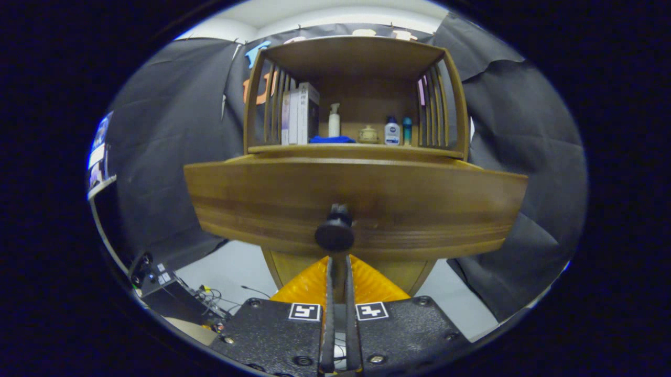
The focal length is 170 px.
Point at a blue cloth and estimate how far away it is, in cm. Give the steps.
Position in the image: (341, 139)
Edge pixels: (311, 139), (353, 139)
Size in the image = 353 - 311 = 42 px
Real size ≈ 14.3 cm
Distance = focal length * real size / size in the image = 170 * 14.3 / 42 = 57.9 cm
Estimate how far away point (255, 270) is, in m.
0.72
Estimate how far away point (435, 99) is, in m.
0.40
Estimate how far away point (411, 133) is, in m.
0.62
